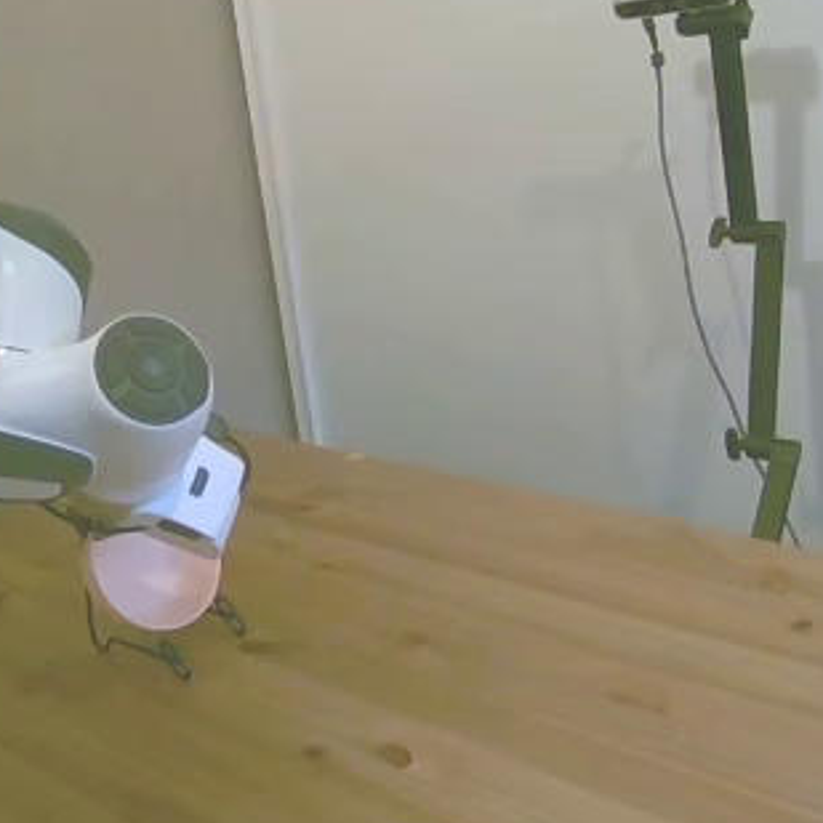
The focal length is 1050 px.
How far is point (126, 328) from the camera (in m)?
0.61
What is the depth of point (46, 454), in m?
0.60
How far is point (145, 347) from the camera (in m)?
0.61
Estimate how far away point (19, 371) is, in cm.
60.1
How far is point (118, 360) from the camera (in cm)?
59.5
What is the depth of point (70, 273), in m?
0.67
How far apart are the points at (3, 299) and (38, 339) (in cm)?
3.2
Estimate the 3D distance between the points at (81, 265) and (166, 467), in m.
0.14
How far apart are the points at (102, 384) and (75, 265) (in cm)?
11.4
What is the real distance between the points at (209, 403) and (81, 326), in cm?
10.9
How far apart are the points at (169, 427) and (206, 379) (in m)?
0.04
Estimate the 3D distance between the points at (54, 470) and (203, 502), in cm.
14.6
